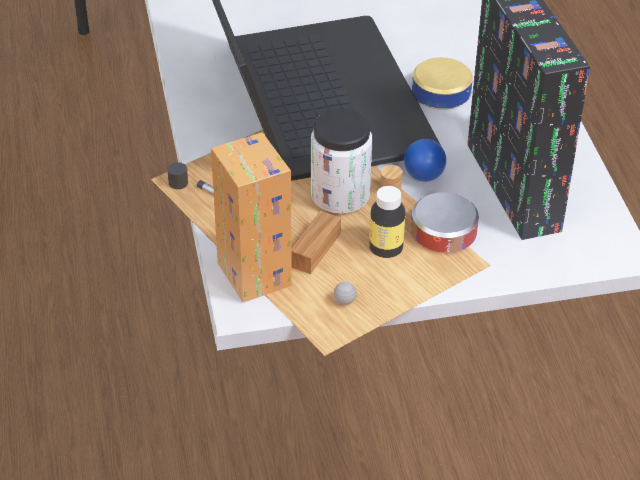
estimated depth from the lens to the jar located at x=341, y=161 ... 1.8 meters
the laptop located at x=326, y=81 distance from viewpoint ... 2.1 meters
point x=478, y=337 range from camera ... 3.0 meters
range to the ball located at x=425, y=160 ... 1.9 meters
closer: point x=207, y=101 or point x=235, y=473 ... point x=207, y=101
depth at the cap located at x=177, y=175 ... 1.9 meters
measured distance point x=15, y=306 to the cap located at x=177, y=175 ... 1.2 meters
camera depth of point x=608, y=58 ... 3.7 meters
